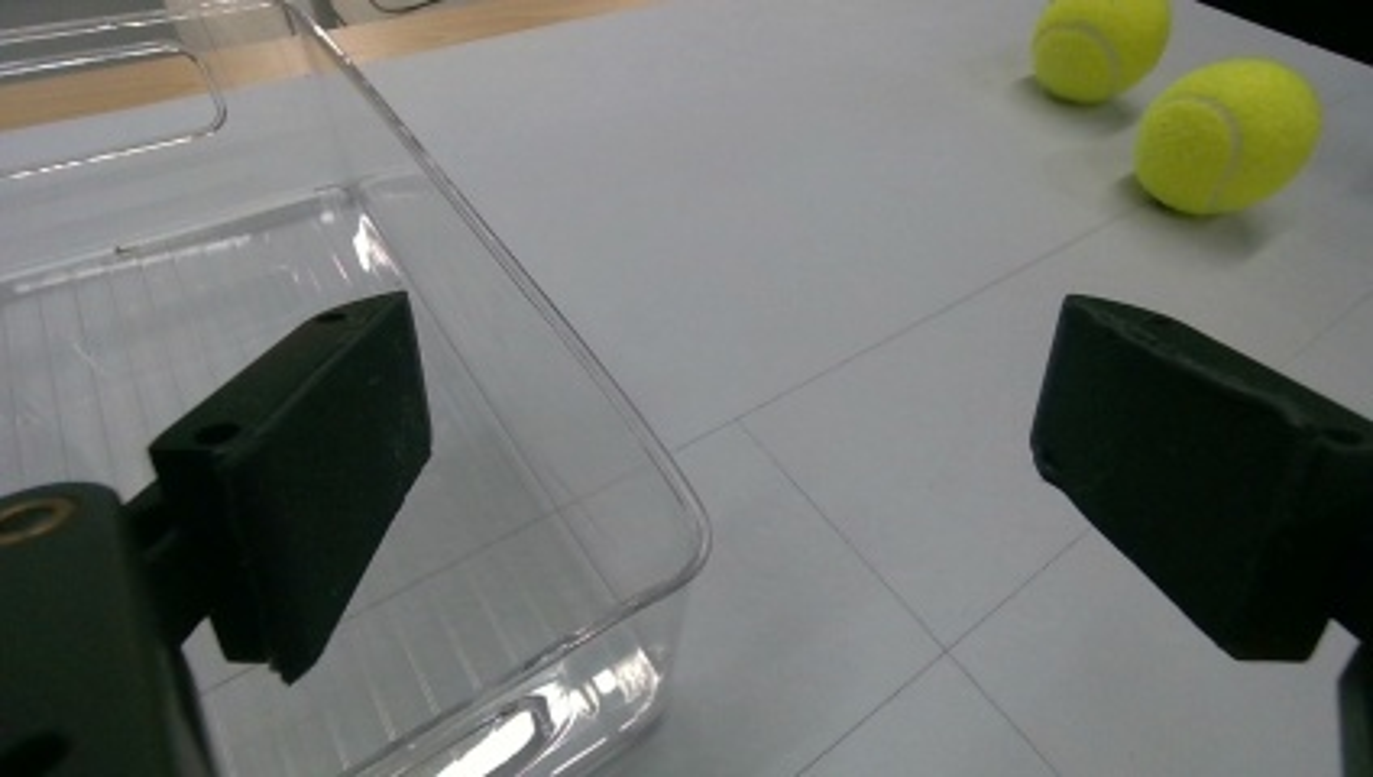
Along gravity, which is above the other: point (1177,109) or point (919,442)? point (1177,109)
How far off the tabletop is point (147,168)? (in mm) 17
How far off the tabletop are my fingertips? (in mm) 99
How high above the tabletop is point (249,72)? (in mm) 48
